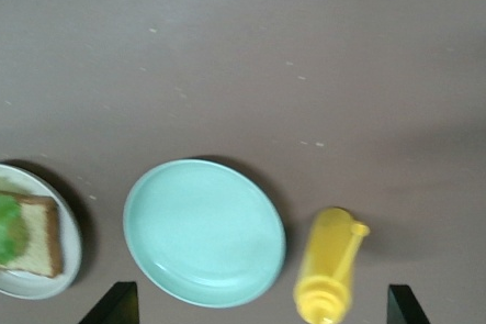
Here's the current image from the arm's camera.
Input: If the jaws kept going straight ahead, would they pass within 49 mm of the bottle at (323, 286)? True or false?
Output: false
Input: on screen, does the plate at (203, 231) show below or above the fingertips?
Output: Above.
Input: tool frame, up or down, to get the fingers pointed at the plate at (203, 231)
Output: Down.
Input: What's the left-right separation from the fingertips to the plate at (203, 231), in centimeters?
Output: 10.1 cm to the left.
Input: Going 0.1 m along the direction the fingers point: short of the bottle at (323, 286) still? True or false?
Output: true
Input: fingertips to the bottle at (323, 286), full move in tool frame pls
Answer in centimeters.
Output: 3.6 cm to the right; 8.6 cm down; 18.5 cm forward.
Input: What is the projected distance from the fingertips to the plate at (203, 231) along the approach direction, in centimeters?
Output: Roughly 35.6 cm.
